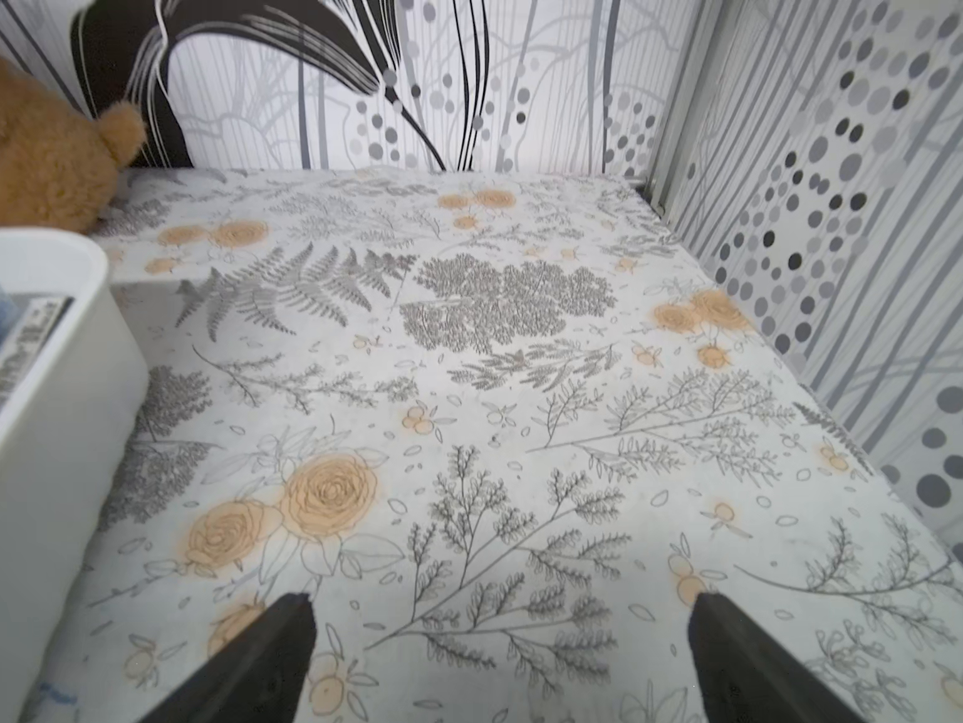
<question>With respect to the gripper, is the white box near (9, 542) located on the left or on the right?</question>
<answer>With respect to the fingers, the white box near (9, 542) is located on the left.</answer>
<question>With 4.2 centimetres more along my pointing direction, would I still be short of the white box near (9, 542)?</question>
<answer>No</answer>
